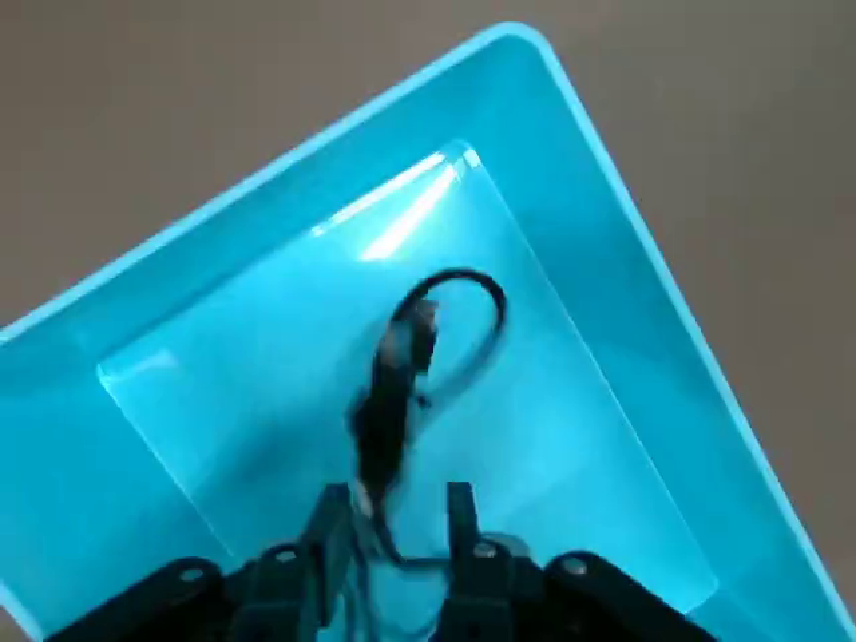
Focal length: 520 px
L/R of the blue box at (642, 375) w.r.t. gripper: right
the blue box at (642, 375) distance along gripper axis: 81 millimeters
